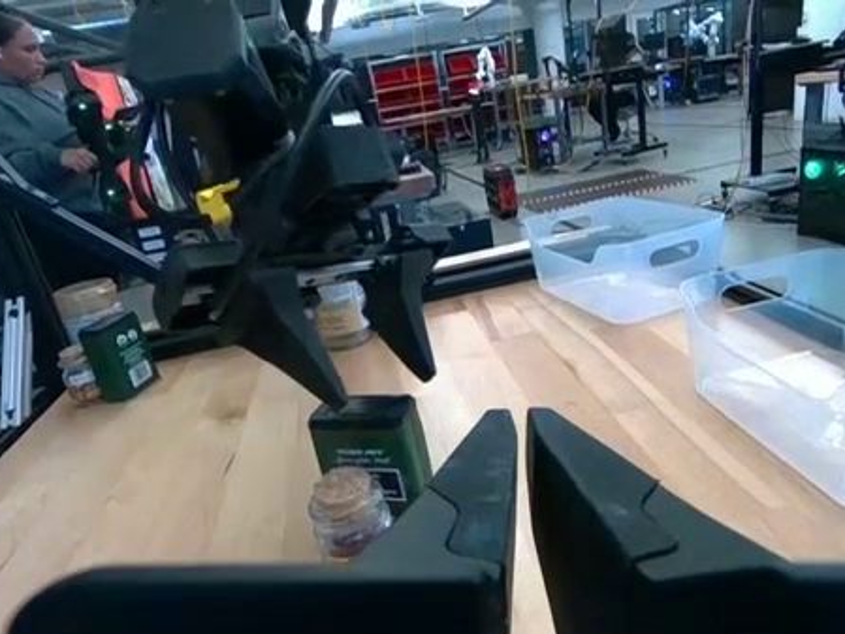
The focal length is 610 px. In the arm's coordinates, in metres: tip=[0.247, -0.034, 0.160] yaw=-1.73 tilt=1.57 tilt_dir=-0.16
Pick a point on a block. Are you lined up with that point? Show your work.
Block: at (371, 448)
Spot straight below the gripper: below the image
Offset right in the image ≈ -0.070 m
Offset up in the image ≈ 0.190 m
Image right, in the arm's axes = (cos(yaw), sin(yaw)) = (cos(-1.73), sin(-1.73)) = (-0.159, -0.987)
Image up, in the arm's axes = (-sin(yaw), cos(yaw)) = (0.987, -0.159)
Move = offset right · image right + offset up · image up = -0.070 · (-0.159, -0.987) + 0.190 · (0.987, -0.159) = (0.199, 0.039) m
Target = tip + move = (0.247, -0.034) + (0.199, 0.039) = (0.446, 0.005) m
Distance to move = √(0.199² + 0.039²) = 0.203 m
Lined up (within 0.02 m)? 0.203 ≥ 0.02, so no
